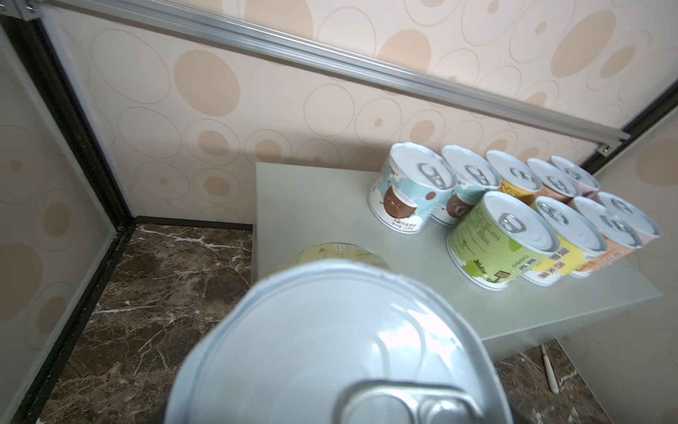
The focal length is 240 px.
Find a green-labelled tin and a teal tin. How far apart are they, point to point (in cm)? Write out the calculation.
Green-labelled tin: pixel (502, 239), depth ≈ 21.2 cm
Teal tin: pixel (415, 181), depth ≈ 22.2 cm
Offset across the image ≈ 9.0 cm
Depth offset = 22.2 - 21.2 = 1.0 cm
Total distance = √(offset across the image² + depth offset²) = √(9.0² + 1.0²) = 9.1 cm
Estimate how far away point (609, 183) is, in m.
0.650
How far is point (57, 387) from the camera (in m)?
0.357
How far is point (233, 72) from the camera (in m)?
0.411
